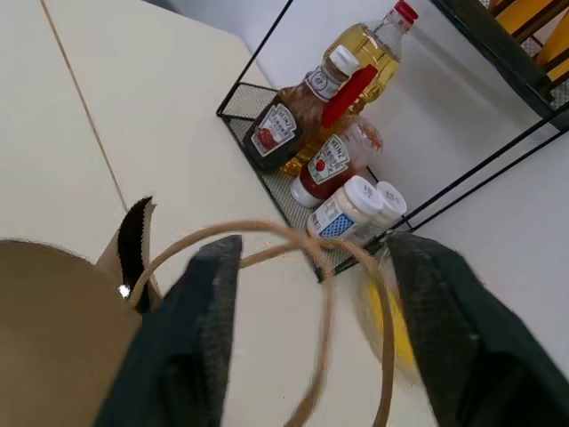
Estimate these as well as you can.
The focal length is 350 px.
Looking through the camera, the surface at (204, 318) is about 65 millimetres away.
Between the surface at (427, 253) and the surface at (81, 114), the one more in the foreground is the surface at (427, 253).
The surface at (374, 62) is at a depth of 443 millimetres.
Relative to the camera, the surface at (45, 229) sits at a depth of 287 millimetres.
